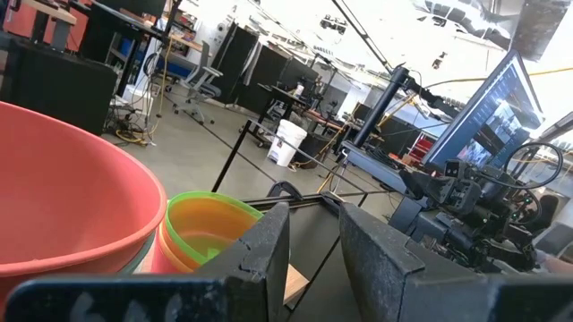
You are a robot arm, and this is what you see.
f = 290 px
Operator: From the camera, how far is the spot at pixel <38, 88>?
Robot: approx. 6.4 feet
Operator: From the camera, how far is the spot at pixel <45, 212>?
Robot: approx. 0.6 feet
Operator: From the camera, how far is the spot at pixel <32, 159>?
Robot: approx. 0.6 feet
